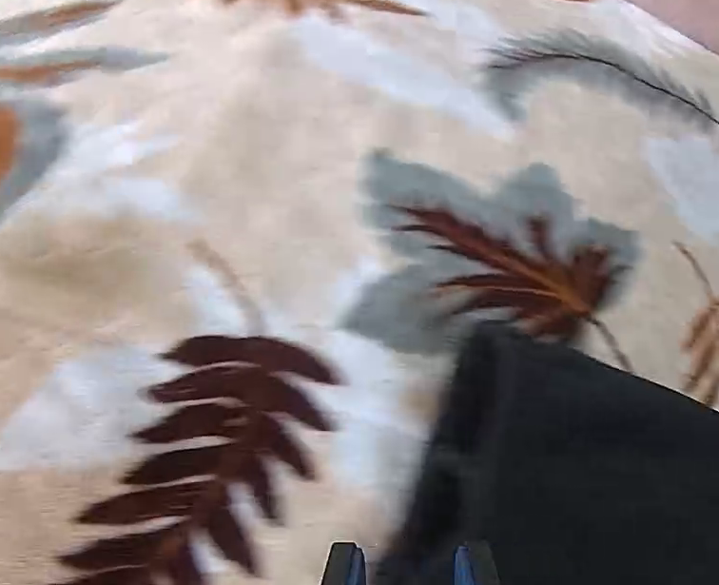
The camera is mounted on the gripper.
- So how far is the surface at (314, 395) from the surface at (407, 390)?
[A] 2.3 centimetres [B] 3.7 centimetres [C] 5.9 centimetres
- [B] 3.7 centimetres
- What's the range from the camera to the surface at (522, 107)?
[A] 30.2 centimetres [B] 15.1 centimetres
- [A] 30.2 centimetres
- Please report the distance between the lens and the surface at (700, 419).
[A] 13.1 centimetres [B] 23.4 centimetres [C] 42.0 centimetres [D] 75.4 centimetres
- [B] 23.4 centimetres
